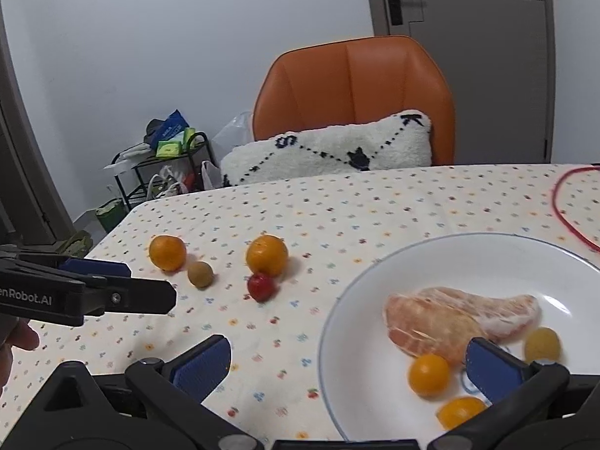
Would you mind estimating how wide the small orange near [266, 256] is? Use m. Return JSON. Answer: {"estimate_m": 0.038}
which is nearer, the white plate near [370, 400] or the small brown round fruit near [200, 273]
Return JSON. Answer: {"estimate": "white plate"}
